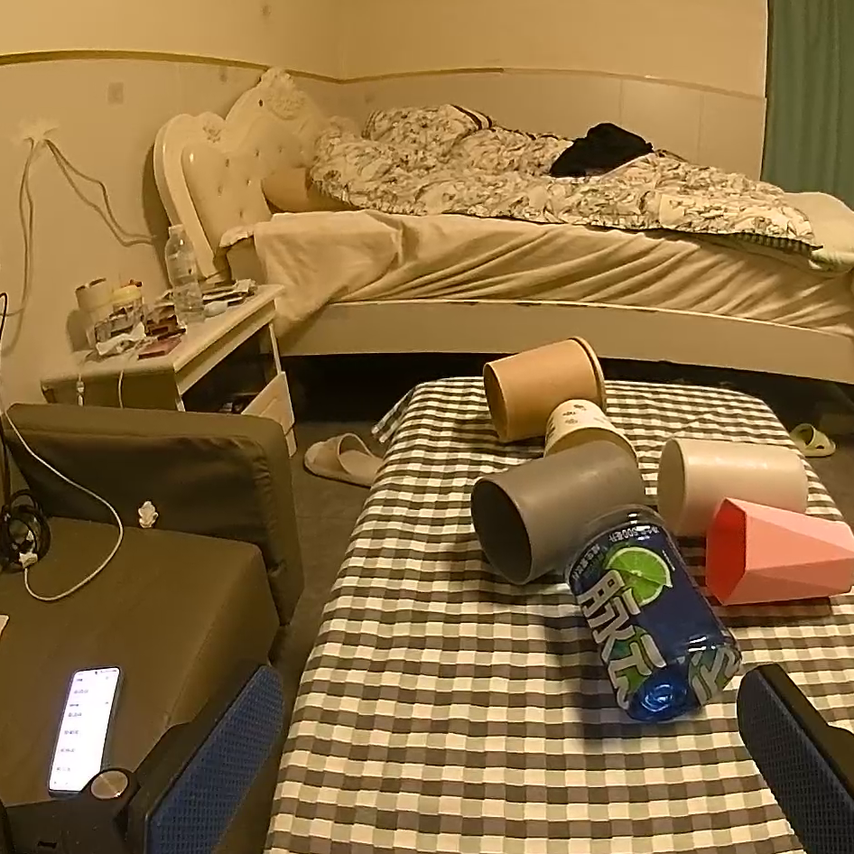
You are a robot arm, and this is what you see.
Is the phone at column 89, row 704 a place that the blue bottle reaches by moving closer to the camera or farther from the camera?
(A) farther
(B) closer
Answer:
A
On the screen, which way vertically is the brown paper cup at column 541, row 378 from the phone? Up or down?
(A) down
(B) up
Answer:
B
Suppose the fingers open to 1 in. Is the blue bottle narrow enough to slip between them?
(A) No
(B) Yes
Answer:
A
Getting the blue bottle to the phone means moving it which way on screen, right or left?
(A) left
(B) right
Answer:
A
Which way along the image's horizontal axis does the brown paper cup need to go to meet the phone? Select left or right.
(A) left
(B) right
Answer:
A
